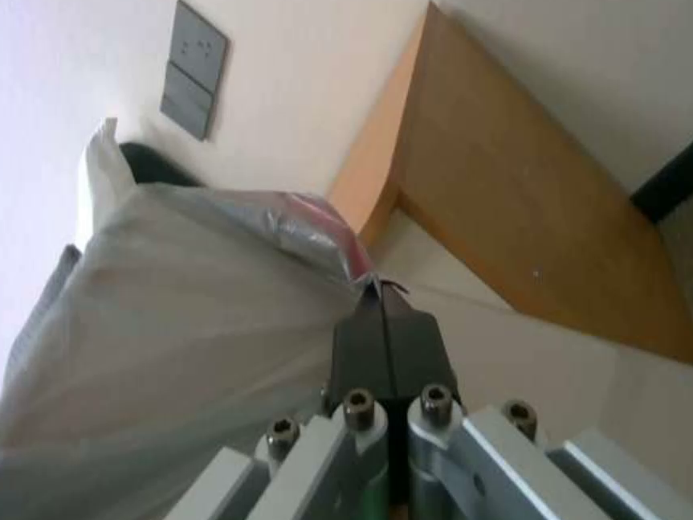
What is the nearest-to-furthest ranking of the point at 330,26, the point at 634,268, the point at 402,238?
the point at 402,238
the point at 634,268
the point at 330,26

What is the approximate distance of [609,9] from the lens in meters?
0.482

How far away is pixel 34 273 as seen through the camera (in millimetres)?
1020

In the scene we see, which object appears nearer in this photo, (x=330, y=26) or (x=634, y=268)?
(x=634, y=268)

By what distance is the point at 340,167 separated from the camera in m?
0.693

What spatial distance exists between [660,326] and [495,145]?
0.250m

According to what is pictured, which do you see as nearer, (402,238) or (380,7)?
(402,238)

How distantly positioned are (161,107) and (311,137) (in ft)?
0.947

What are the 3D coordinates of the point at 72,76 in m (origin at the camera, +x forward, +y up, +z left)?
(0.734, 0.258, 0.514)

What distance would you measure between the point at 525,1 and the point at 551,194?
20.6 cm

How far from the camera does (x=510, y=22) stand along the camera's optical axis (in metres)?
0.517

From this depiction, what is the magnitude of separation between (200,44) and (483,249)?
544 millimetres

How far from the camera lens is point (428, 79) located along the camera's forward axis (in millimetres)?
397

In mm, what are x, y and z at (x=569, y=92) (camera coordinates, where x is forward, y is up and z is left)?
(543, 176, -314)

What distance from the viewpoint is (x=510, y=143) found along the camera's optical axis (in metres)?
0.438

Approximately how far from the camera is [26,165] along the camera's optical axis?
0.885 meters

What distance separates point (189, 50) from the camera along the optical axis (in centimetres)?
65.0
